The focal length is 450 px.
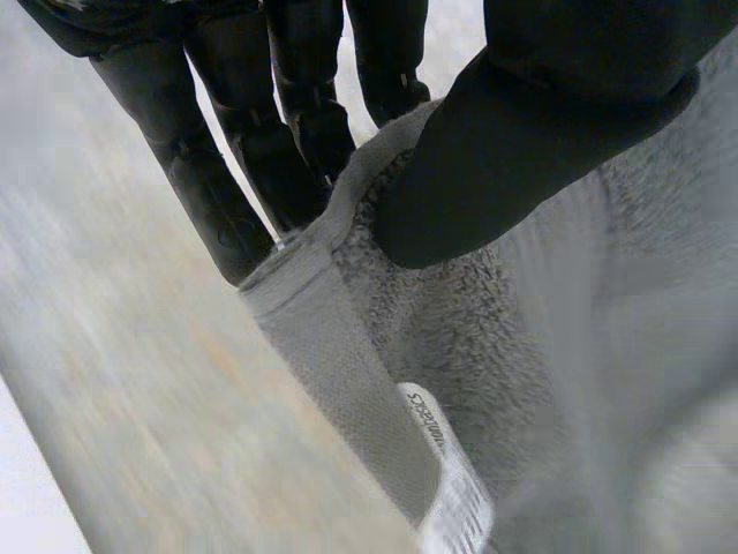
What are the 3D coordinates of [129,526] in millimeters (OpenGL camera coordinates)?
(-265, -272, -495)

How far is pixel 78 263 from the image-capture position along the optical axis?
606mm

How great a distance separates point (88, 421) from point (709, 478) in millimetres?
713

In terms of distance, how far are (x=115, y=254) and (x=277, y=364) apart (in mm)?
275

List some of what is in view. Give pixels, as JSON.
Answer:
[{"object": "towel", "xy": [484, 345]}, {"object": "white label", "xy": [432, 421]}]

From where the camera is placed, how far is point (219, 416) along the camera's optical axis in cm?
53.2

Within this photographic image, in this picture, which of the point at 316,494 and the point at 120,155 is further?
the point at 120,155

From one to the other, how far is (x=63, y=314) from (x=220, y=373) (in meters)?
0.228

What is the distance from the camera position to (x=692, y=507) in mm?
483

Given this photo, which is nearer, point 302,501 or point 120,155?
point 302,501

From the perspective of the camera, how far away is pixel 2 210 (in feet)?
2.091

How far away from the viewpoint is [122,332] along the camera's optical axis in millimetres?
571

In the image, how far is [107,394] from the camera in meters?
0.547

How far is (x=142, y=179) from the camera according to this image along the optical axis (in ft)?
2.131

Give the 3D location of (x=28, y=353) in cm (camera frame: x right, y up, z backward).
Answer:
(-43.0, -9.2, -56.5)

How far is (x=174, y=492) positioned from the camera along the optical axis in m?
0.505

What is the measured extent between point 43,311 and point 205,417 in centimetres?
26.7
